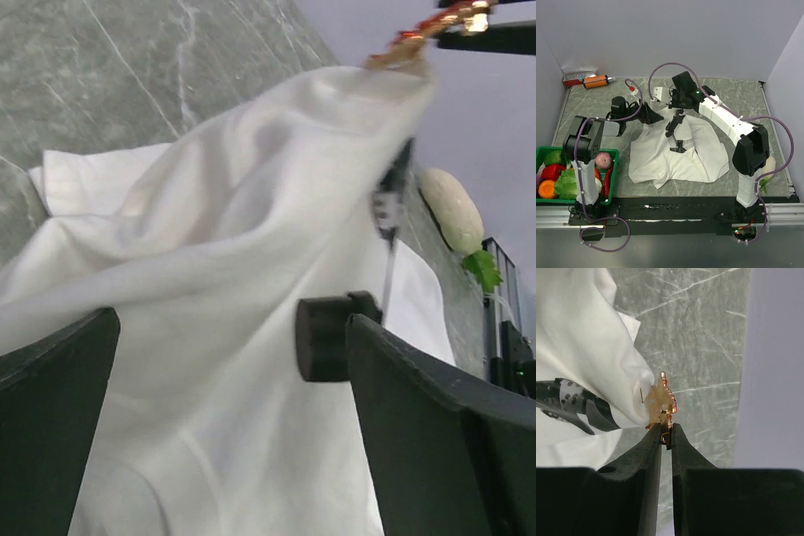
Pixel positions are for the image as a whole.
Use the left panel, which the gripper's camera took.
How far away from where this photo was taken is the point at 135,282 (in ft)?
0.470

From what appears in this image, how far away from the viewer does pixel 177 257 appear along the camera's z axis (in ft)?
0.467

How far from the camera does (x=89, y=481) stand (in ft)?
0.579

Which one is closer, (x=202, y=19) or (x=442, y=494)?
(x=442, y=494)

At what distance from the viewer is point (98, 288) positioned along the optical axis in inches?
5.64

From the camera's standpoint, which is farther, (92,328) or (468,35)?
(468,35)

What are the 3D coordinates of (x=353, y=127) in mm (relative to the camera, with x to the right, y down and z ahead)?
(29, -48, 152)

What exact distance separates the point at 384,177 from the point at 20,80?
8.78 inches

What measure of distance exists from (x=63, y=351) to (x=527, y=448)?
9.7 centimetres

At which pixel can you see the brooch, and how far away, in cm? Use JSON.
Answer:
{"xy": [429, 30], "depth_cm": 14.5}

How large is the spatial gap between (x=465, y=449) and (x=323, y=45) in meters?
0.645

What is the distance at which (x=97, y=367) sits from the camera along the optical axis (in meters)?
0.129

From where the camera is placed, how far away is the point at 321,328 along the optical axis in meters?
0.190

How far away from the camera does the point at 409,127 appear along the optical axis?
0.156 metres

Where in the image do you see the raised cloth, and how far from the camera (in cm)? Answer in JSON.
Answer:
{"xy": [227, 257], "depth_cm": 14.1}

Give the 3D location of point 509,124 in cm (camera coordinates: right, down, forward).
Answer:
(35.5, -21.1, 65.7)

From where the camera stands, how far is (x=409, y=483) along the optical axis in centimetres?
9.2

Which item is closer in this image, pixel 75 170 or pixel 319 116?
pixel 319 116

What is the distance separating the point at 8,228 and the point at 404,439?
0.673ft
